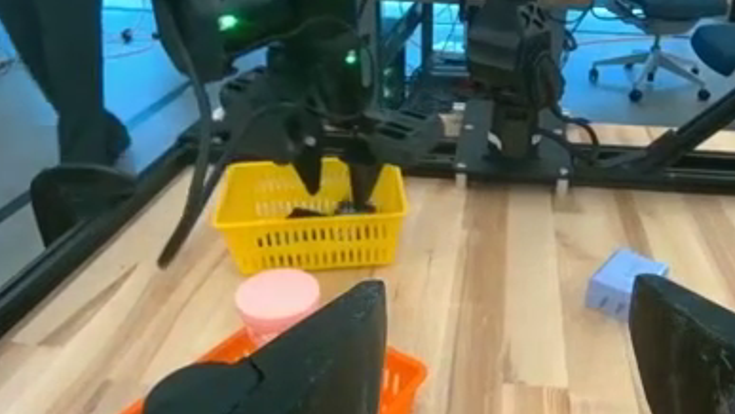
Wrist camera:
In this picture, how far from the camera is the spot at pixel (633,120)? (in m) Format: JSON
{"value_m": 2.772}
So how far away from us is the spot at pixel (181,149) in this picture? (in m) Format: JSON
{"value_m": 0.720}
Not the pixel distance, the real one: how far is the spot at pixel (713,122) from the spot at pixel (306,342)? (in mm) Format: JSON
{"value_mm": 612}
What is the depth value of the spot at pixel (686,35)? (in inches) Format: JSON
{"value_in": 123.9}
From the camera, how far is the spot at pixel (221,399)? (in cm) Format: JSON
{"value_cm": 6.6}
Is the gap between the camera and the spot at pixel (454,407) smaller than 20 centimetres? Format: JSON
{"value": false}
